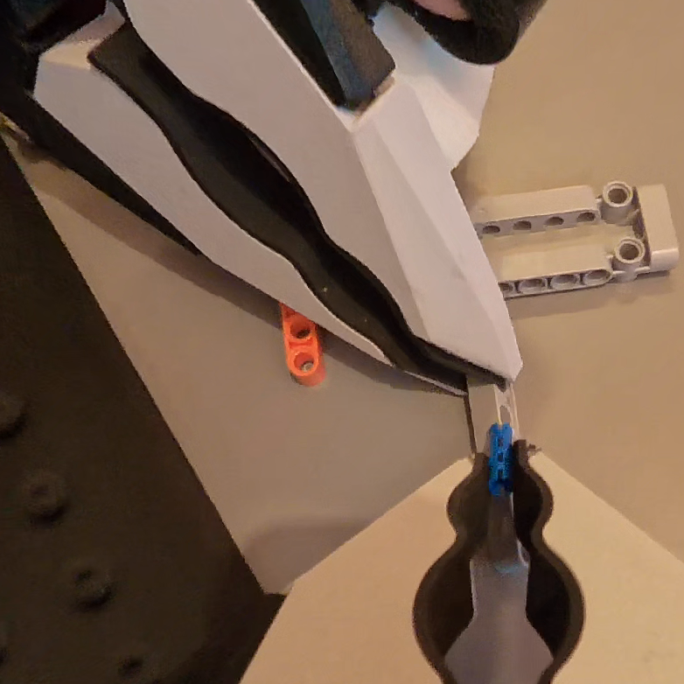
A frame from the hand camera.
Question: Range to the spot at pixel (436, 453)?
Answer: Estimated at 6.6 in.

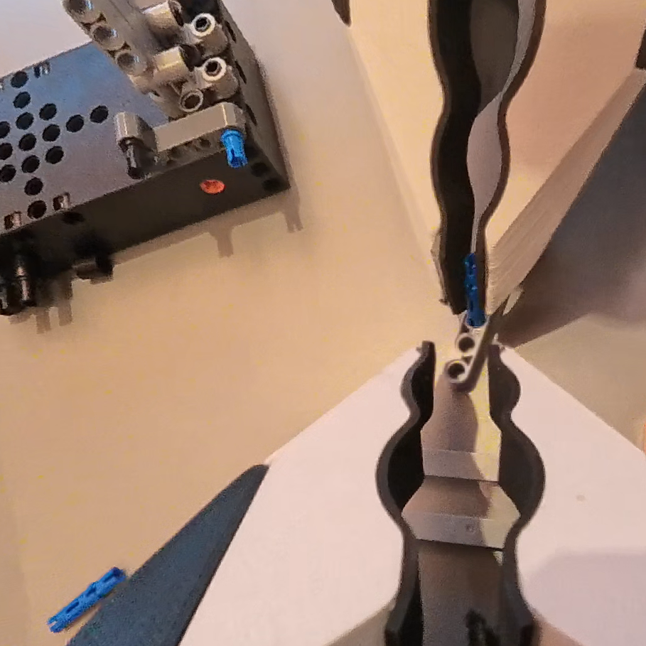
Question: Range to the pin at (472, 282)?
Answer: Estimated at 5.6 in.

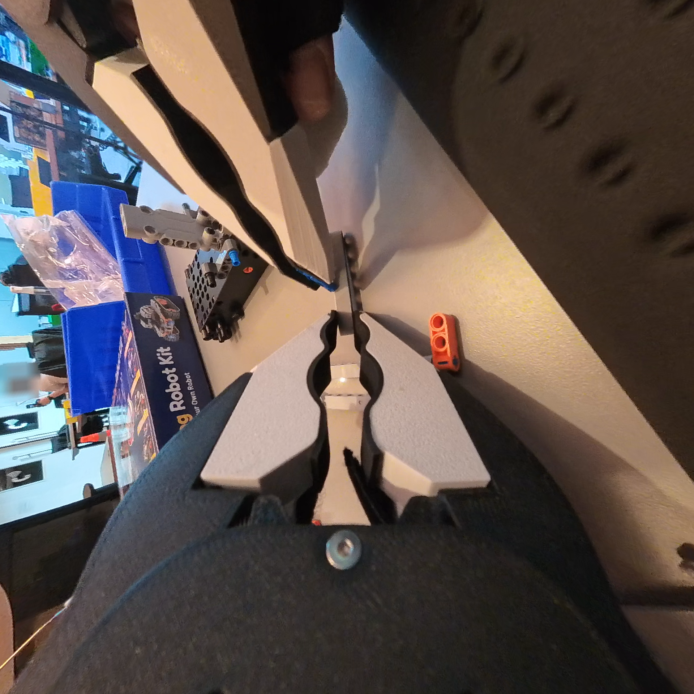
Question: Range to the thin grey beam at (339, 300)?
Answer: Estimated at 5.9 in.

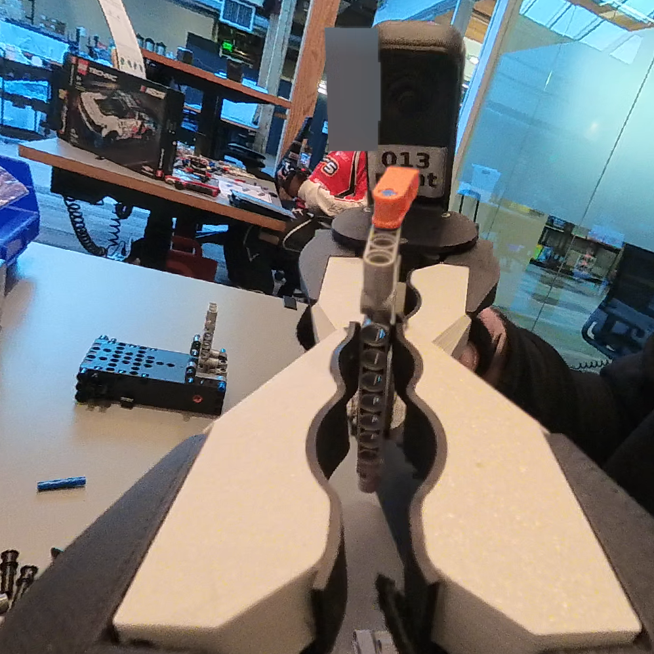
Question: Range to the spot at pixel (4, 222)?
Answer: Estimated at 24.8 in.

